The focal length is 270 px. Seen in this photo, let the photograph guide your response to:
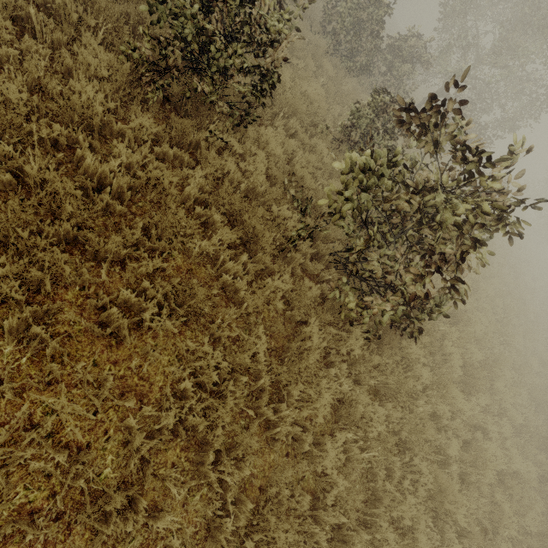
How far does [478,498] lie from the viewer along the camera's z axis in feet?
17.8

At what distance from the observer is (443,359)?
7141mm

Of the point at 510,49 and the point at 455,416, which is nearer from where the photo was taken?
the point at 455,416

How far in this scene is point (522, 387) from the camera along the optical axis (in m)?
9.21

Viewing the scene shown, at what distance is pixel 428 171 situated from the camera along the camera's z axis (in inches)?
188

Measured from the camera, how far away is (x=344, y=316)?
433cm

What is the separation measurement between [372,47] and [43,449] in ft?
46.7

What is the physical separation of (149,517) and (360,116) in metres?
8.36

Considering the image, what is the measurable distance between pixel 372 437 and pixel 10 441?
14.5 ft

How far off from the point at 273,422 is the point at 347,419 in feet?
4.31

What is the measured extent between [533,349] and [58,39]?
761 inches

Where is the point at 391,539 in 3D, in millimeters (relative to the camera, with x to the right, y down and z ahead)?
(1537, 3461, 3578)

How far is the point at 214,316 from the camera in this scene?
367 cm

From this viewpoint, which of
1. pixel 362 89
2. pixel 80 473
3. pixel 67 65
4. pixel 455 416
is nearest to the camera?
pixel 80 473

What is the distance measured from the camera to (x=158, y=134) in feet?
14.3

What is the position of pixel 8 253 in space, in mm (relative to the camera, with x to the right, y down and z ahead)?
(-2632, -199, 2713)

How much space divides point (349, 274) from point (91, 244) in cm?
321

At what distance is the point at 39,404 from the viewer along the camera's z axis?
7.97ft

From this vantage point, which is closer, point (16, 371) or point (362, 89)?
point (16, 371)

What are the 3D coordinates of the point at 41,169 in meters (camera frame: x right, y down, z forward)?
(-2.54, -1.14, 2.99)

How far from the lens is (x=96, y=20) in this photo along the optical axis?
404cm

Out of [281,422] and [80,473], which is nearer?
[80,473]

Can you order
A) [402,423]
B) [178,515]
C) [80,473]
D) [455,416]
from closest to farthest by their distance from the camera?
[80,473]
[178,515]
[402,423]
[455,416]
